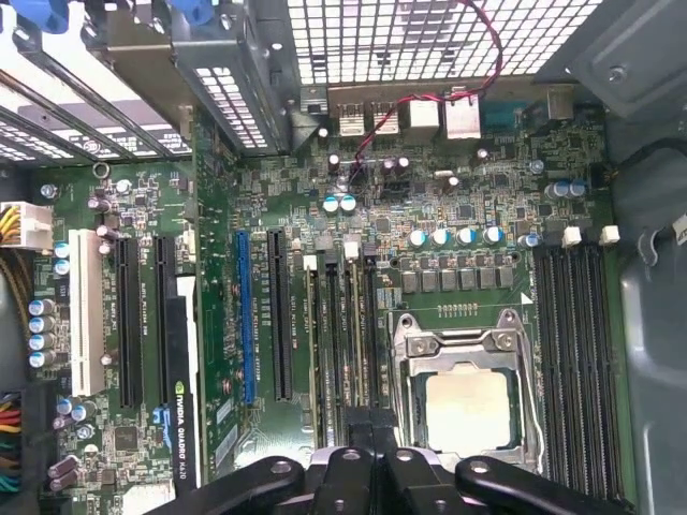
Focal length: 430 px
Along the camera's viewing axis, the surface at x=409, y=320 is 230 millimetres out.
Along the camera's viewing axis, the surface at x=528, y=359 is 229 millimetres out.
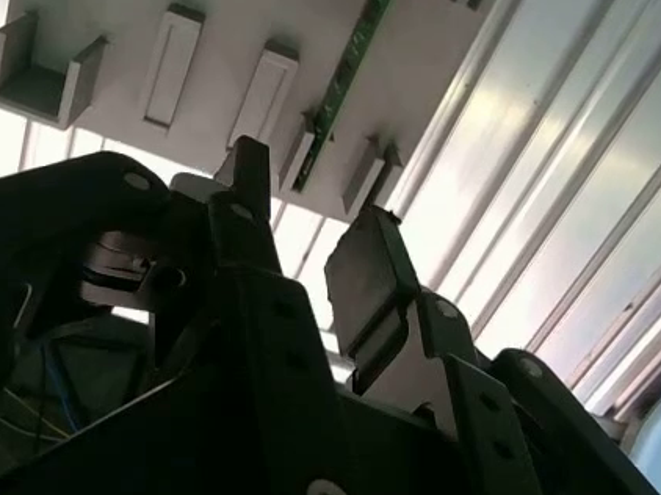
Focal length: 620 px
Along the camera's viewing axis, the surface at x=638, y=97 is 319 millimetres out.
Along the camera's viewing axis, the surface at x=8, y=157 is 317 millimetres out.
